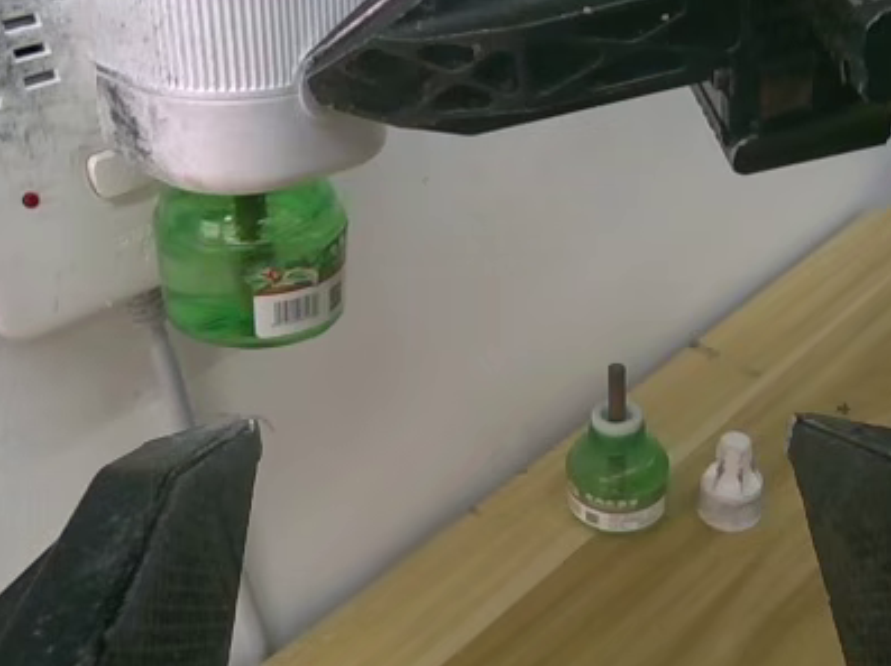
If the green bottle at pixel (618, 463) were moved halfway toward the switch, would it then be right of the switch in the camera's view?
yes
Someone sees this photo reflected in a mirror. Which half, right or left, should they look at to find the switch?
right
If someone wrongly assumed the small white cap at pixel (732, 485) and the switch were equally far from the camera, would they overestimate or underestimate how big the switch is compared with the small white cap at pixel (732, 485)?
overestimate
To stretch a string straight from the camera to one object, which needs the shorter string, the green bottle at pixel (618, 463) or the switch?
the switch
